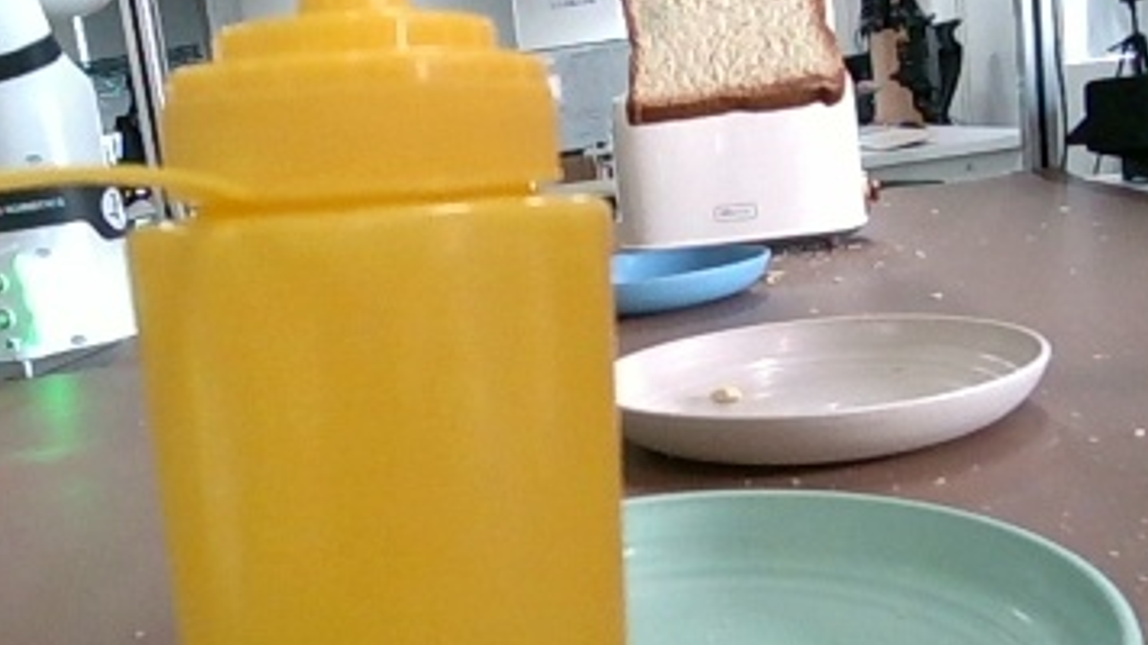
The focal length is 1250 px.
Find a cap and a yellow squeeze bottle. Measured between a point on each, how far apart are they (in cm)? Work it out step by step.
Cap: pixel (366, 95), depth ≈ 9.8 cm
Yellow squeeze bottle: pixel (378, 330), depth ≈ 9.8 cm
Difference in the image plane ≈ 1.8 cm
Depth difference = 9.8 - 9.8 = 0.0 cm
Straight-line distance = sqrt(difference in the image plane^2 + depth difference^2) = sqrt(1.8^2 + 0.0^2) = 1.8 cm
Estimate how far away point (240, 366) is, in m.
0.099
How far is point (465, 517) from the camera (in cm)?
10.2
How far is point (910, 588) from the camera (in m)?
0.323
